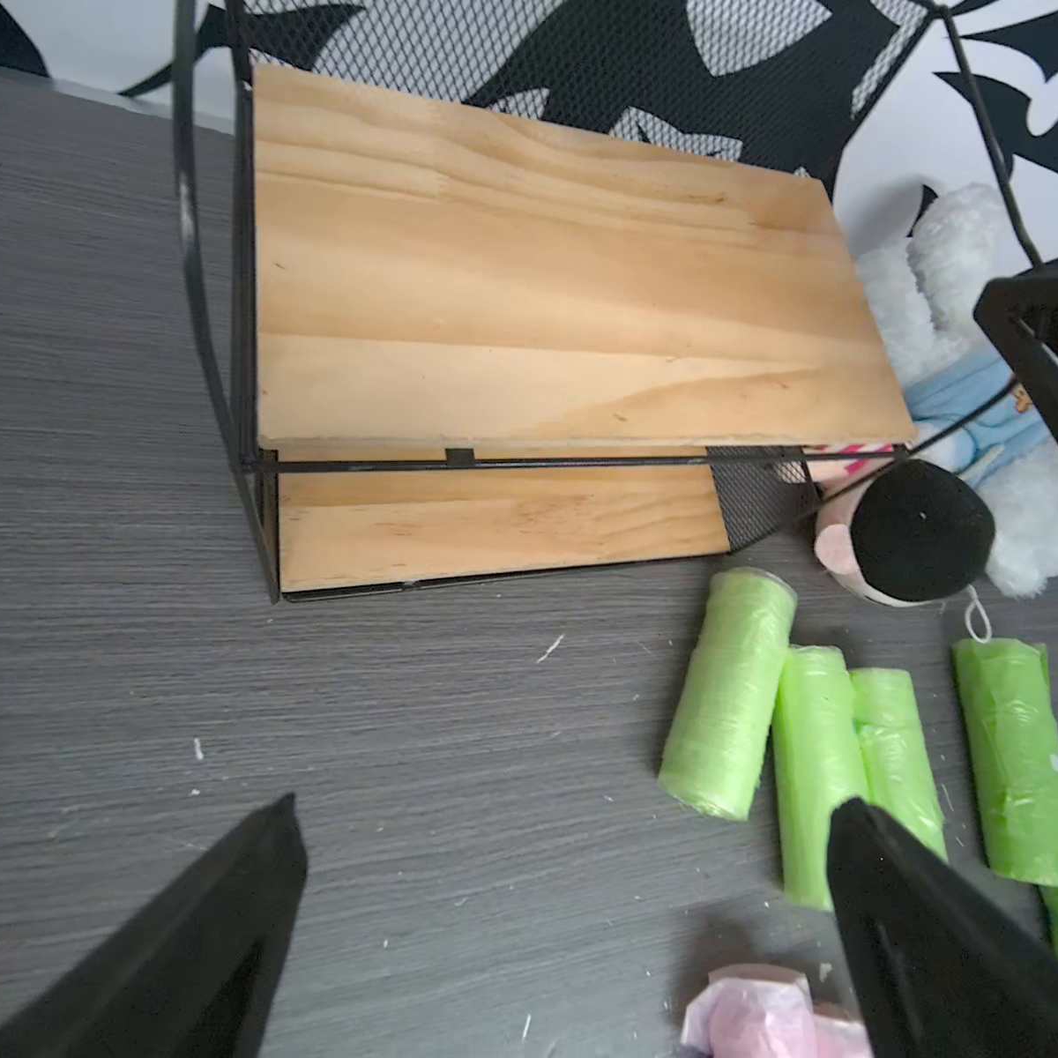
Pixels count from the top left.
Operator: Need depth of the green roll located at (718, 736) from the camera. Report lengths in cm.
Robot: around 33.8 cm
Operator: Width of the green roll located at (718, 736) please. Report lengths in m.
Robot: around 0.053 m
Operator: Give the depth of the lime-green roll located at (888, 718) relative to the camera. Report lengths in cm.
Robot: around 37.6 cm
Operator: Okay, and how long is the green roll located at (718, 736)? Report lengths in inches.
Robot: around 5.5 in
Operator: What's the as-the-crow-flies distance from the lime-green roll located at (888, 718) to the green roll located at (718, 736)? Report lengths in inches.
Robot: around 4.9 in
